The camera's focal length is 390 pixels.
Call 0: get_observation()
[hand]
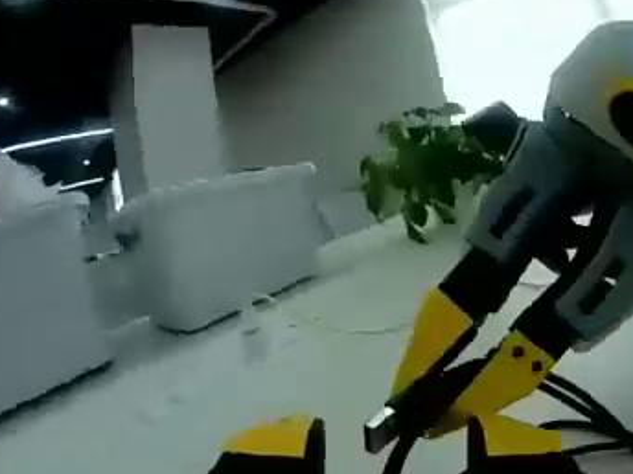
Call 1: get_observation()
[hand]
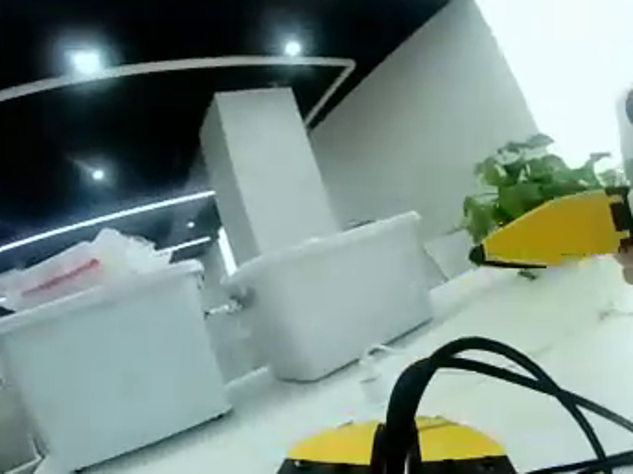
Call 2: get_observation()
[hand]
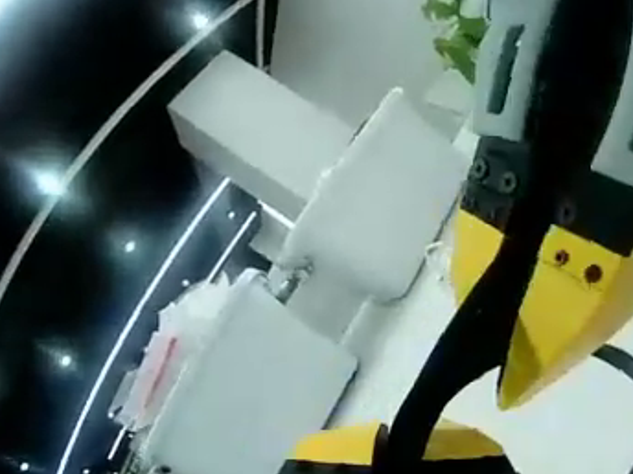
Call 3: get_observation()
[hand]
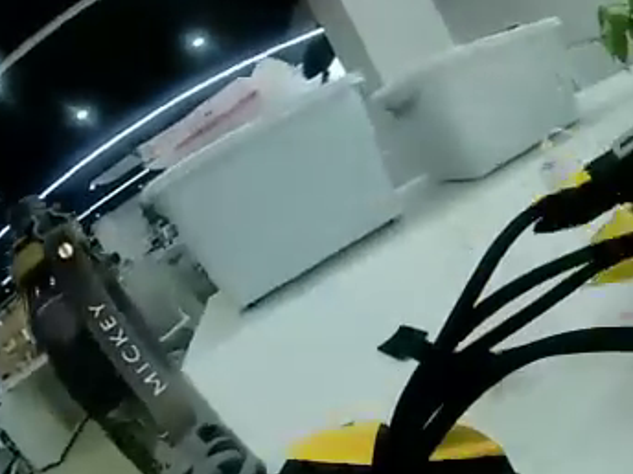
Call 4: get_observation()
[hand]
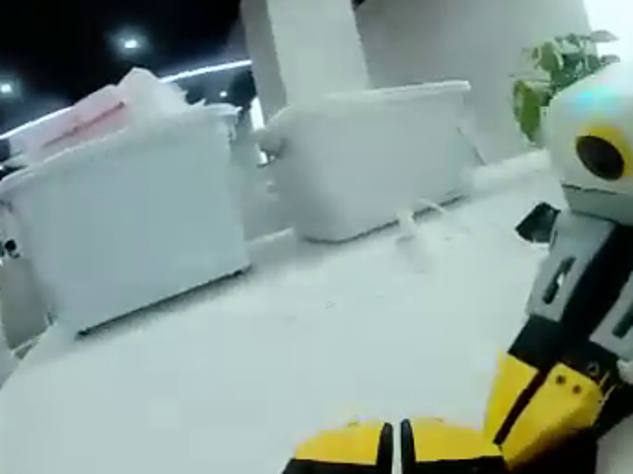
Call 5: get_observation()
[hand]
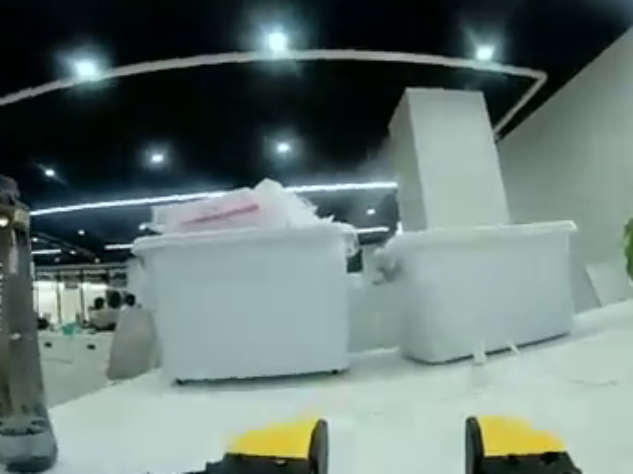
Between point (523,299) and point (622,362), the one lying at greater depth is point (523,299).
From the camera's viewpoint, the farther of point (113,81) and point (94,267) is point (94,267).
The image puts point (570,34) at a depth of 2.36 metres.
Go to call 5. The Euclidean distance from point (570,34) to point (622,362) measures 3.19 metres.
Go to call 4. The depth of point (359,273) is 0.49 metres.
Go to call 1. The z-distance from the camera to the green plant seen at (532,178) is 0.82 metres.
